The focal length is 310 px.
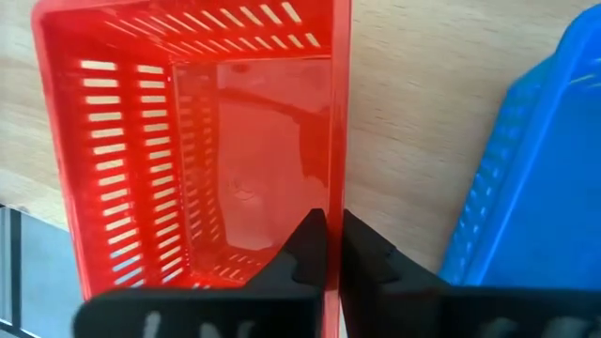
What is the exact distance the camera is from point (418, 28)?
0.136m

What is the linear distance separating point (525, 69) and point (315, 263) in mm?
131

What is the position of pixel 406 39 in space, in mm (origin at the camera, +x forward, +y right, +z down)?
(138, 48, -58)

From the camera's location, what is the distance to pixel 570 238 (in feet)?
0.463

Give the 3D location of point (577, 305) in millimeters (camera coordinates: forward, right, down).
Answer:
(35, 32, 16)

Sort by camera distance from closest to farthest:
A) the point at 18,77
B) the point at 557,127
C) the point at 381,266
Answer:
the point at 381,266
the point at 557,127
the point at 18,77

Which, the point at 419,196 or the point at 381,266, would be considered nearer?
the point at 381,266

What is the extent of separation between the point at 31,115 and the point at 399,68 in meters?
0.221

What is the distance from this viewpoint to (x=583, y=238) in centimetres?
14.0

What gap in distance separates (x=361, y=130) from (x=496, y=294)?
12.2 centimetres

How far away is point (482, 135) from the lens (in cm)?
14.1

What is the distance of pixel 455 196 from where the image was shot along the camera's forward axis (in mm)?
151

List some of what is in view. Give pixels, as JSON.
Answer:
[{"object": "blue basket", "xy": [526, 189]}]

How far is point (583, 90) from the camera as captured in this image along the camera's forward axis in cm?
12.6

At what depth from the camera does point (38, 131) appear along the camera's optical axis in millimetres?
193

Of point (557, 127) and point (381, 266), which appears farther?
point (557, 127)

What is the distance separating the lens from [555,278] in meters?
0.147

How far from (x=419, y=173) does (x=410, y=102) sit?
0.035m
